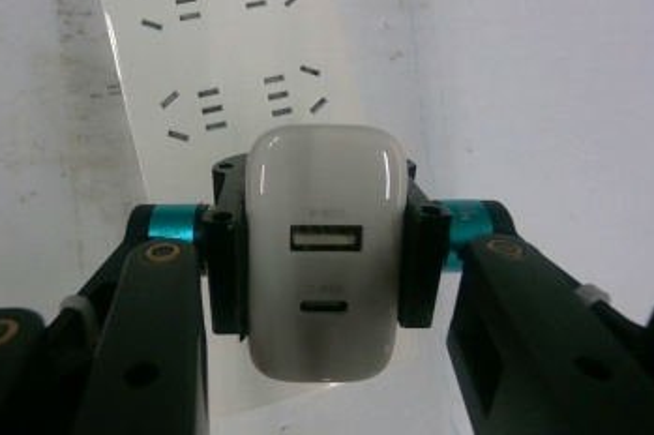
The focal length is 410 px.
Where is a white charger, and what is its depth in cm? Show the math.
Location: (325, 195)
Edges: (327, 126), (327, 379)
Span in the image = 379 - 126 = 253 px
True span ≈ 6.0 cm
Depth = focal length · true span / span in the image = 410 · 6.0 / 253 = 9.7 cm
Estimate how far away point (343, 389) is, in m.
0.18
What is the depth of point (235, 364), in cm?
14.8
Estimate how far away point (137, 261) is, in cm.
7.4
